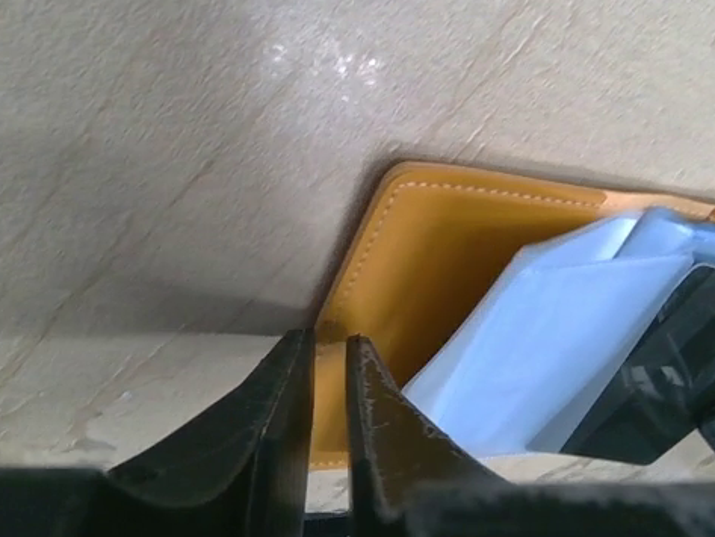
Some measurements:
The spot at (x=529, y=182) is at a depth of 14.4 centimeters.
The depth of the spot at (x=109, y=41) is 9.5 centimeters.
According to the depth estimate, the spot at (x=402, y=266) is 14.7 centimeters from the camera.
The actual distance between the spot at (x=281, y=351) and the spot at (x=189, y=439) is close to 4.3 centimeters.
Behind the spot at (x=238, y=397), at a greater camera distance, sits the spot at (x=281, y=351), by 2.6 centimeters.
